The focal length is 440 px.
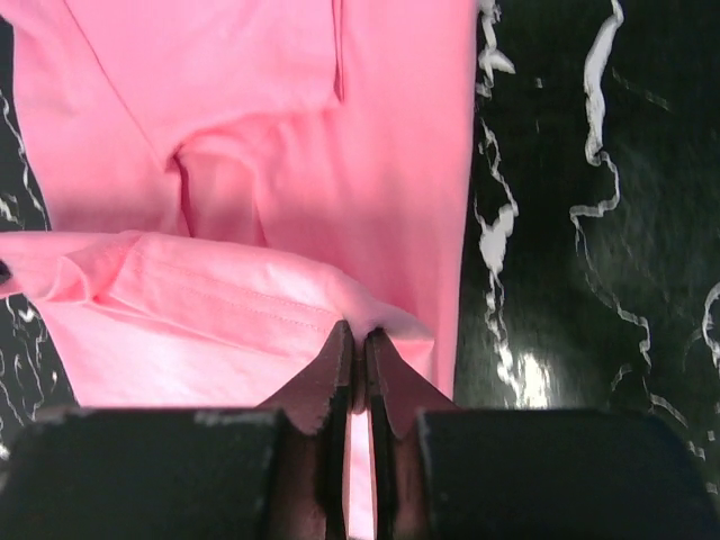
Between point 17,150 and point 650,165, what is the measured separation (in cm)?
33.9

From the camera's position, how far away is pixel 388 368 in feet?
0.332

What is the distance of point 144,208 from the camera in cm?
22.9

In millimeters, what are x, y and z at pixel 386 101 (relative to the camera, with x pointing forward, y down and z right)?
(178, -70, 9)

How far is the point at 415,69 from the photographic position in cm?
17.2

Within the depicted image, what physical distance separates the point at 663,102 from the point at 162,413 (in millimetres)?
185

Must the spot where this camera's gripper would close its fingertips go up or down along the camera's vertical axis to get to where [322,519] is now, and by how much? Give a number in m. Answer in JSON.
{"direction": "down", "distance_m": 0.019}

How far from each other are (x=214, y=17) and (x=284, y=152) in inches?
2.59

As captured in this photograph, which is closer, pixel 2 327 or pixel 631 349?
pixel 631 349

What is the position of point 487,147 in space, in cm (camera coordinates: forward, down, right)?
(17.8, -5.1, 5.0)

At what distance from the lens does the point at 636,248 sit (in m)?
0.169

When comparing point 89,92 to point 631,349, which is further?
point 89,92

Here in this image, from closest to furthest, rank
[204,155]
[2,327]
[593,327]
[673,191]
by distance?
1. [673,191]
2. [593,327]
3. [204,155]
4. [2,327]

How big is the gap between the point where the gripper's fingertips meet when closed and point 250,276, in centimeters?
5.4

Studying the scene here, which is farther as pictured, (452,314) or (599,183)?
(452,314)

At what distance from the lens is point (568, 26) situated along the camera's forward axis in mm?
158

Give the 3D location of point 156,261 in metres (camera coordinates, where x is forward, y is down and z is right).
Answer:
(0.193, -0.006, -0.091)

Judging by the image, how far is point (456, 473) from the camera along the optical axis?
3.5 centimetres

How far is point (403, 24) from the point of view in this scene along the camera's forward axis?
0.169m

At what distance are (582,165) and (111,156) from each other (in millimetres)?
226

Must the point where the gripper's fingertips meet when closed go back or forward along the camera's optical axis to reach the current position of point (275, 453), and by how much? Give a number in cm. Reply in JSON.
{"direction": "back", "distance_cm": 10.9}

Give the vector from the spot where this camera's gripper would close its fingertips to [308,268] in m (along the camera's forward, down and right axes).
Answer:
(0.011, -0.022, -0.018)

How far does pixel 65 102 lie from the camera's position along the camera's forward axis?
23.3 cm

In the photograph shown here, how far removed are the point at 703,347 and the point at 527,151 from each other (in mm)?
103

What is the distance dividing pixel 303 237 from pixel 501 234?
8.6cm

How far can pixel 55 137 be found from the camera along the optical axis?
0.239 m

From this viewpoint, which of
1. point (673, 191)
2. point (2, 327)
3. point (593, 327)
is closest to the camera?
point (673, 191)
